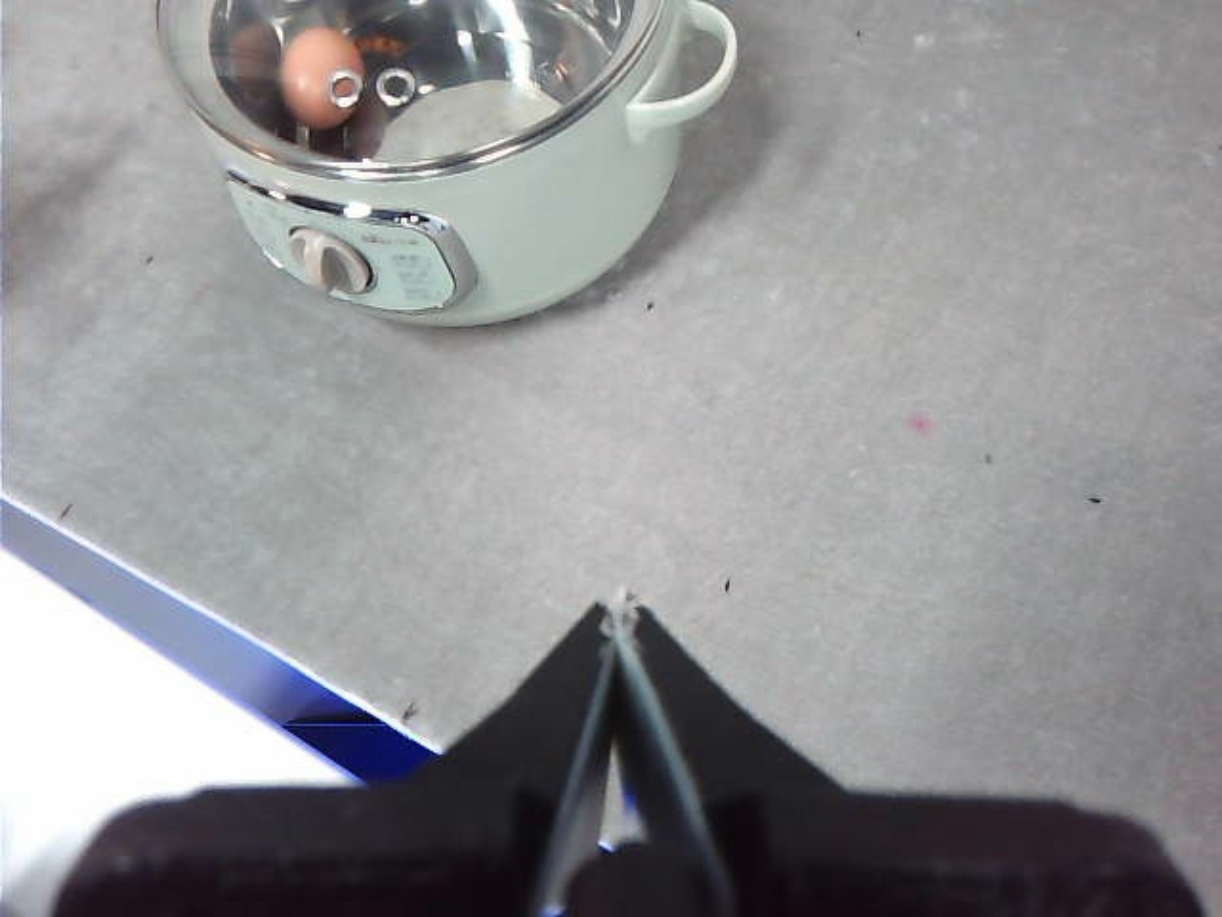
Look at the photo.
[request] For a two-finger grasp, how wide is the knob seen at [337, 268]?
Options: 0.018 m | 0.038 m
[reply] 0.038 m
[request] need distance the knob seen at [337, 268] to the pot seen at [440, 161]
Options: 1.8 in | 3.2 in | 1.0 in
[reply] 3.2 in
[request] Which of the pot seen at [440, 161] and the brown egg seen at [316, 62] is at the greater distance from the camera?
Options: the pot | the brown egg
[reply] the brown egg
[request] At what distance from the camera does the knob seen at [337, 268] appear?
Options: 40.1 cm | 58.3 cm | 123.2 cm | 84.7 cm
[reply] 40.1 cm
